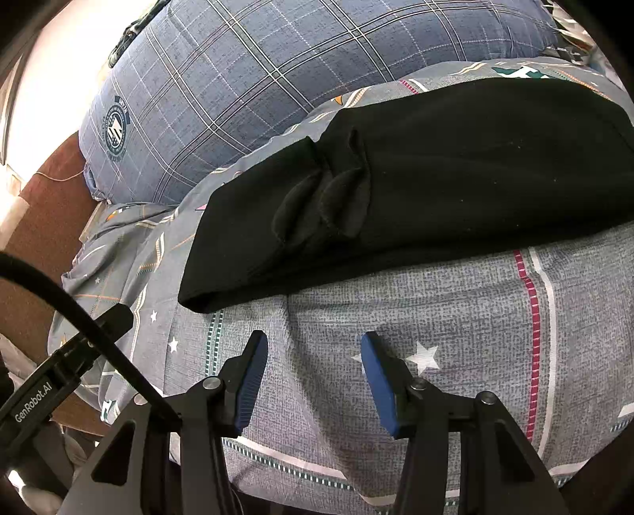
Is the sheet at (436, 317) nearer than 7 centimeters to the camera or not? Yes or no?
no
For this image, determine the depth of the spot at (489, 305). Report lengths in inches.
3.8
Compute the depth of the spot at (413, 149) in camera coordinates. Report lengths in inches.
5.4
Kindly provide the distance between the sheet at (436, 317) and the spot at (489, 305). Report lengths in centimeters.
2.9
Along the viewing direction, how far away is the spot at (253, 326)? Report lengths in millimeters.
167
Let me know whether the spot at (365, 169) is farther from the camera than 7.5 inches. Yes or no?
no
